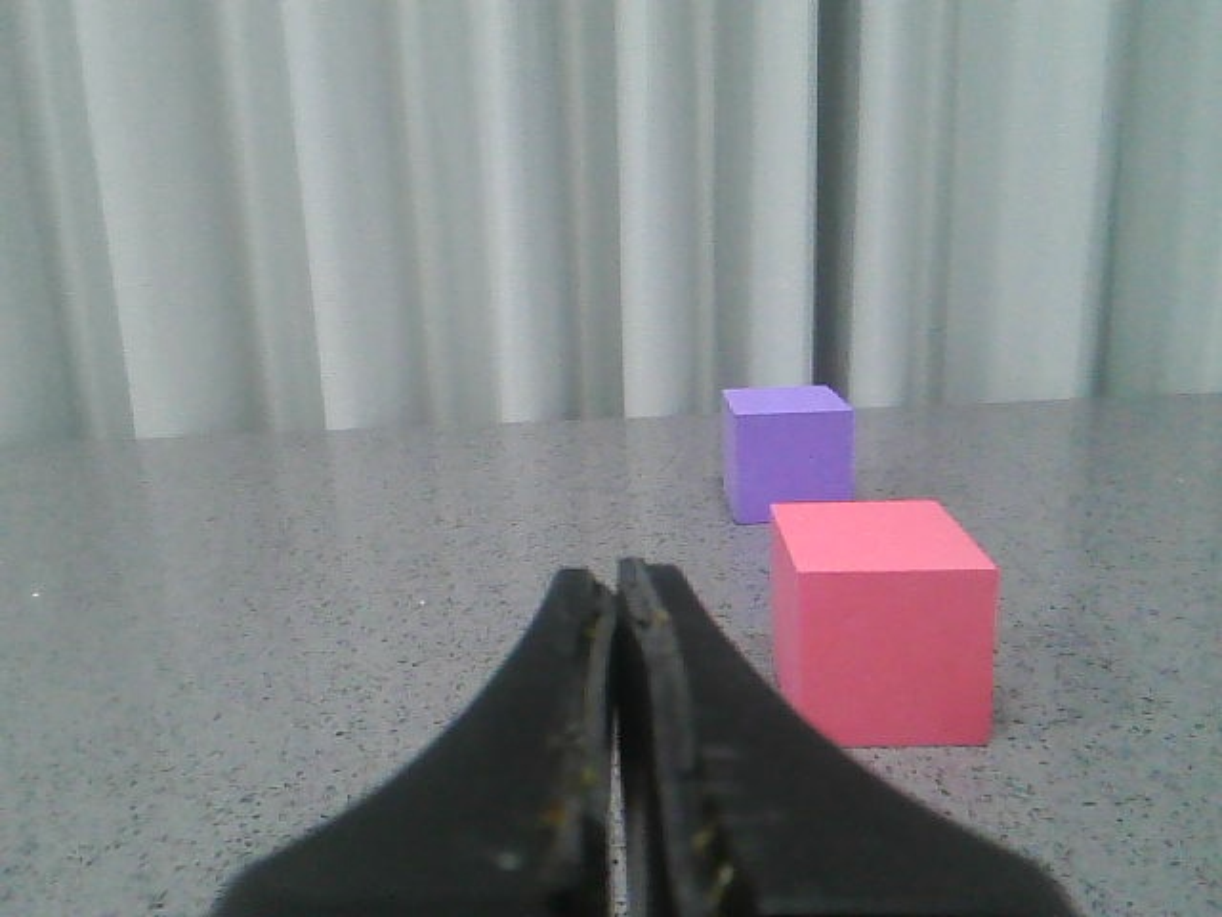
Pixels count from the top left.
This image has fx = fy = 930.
Of the purple cube @ 787,449 and the pinkish-red cube @ 883,621, which sits deeper in the scene?
the purple cube
How far should the jaws open to grab the pinkish-red cube @ 883,621?
~7.2 cm
What's the distance between the pinkish-red cube @ 883,621 and the purple cube @ 787,449?
~20.0 cm
